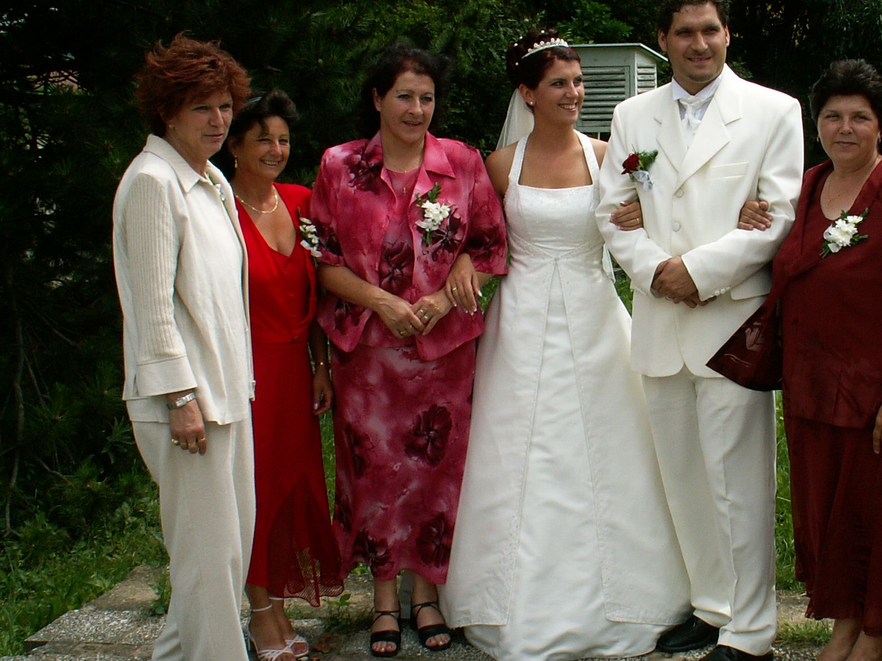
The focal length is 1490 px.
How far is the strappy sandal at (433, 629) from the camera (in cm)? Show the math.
Edges: (419, 602), (442, 651)
Physical size ≈ 15.8 cm
Size in the image = √((442 − 419)² + (651 − 602)²) = 54 px
Depth = focal length × physical size ÷ size in the image = 1490 × 15.8 ÷ 54 = 436.0 cm
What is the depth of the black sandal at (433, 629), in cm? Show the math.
Edges: (418, 602), (441, 651)
Physical size ≈ 15.7 cm
Size in the image = √((441 − 418)² + (651 − 602)²) = 54 px
Depth = focal length × physical size ÷ size in the image = 1490 × 15.7 ÷ 54 = 433.2 cm
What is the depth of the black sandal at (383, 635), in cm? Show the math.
Edges: (387, 610), (384, 657)
Physical size ≈ 13.5 cm
Size in the image = √((387 − 384)² + (657 − 610)²) = 47 px
Depth = focal length × physical size ÷ size in the image = 1490 × 13.5 ÷ 47 = 428.0 cm
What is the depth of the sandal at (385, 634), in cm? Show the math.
Edges: (387, 609), (384, 657)
Physical size ≈ 13.8 cm
Size in the image = √((387 − 384)² + (657 − 609)²) = 48 px
Depth = focal length × physical size ÷ size in the image = 1490 × 13.8 ÷ 48 = 428.4 cm
